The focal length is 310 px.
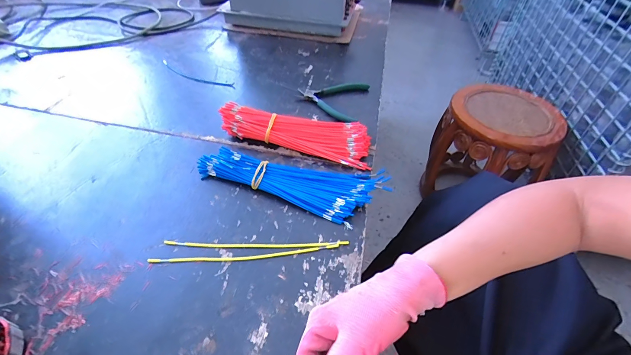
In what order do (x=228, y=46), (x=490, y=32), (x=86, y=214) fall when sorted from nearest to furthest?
(x=86, y=214), (x=228, y=46), (x=490, y=32)

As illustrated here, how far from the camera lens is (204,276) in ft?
1.195

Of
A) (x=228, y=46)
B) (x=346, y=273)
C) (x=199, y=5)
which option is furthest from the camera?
(x=199, y=5)

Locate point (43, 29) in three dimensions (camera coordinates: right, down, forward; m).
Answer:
(-0.701, -0.382, 0.807)

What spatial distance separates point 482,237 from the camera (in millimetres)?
287

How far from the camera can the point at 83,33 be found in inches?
31.33

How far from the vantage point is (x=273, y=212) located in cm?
43.1

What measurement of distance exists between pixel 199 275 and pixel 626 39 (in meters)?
1.079

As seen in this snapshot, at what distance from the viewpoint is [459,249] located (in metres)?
0.278

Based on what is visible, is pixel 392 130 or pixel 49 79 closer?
pixel 49 79

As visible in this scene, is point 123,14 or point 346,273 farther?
point 123,14

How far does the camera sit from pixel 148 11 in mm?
895

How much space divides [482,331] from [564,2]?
3.582 feet

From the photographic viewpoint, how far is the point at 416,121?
156.7cm

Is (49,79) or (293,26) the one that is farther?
(293,26)

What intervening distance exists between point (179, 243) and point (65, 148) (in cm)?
27.9

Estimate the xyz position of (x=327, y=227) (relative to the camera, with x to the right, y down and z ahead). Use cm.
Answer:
(1.6, 6.6, 41.5)

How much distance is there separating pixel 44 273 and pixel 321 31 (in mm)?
731

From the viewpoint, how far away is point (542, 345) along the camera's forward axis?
37.2 centimetres

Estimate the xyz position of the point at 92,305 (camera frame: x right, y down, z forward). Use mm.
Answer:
(-241, 139, 338)

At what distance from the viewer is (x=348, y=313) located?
25.5 cm

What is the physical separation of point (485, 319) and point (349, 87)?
45.3 cm

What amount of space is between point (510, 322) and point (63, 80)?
0.888 metres
